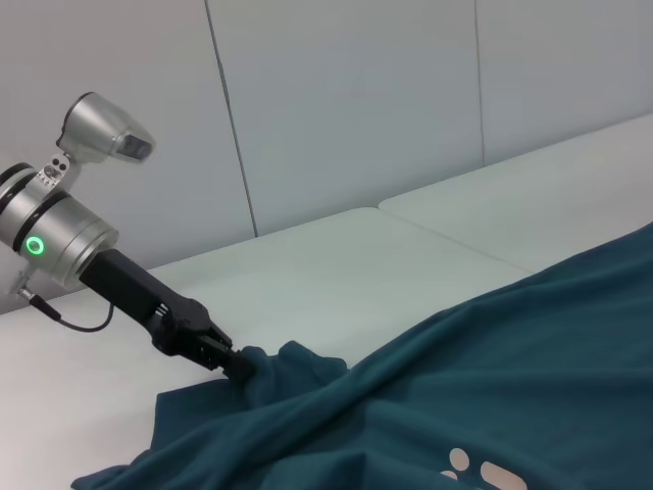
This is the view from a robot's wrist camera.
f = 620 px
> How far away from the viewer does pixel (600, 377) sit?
43.3 centimetres
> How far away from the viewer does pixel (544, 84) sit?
101.0 centimetres
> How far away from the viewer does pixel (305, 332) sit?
59.1 centimetres
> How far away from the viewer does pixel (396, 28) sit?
87.6 centimetres
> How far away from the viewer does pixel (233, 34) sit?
79.4 centimetres
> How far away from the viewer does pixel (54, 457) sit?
47.9 centimetres
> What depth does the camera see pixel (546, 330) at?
50.7 centimetres
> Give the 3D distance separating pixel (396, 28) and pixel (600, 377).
60.4 centimetres
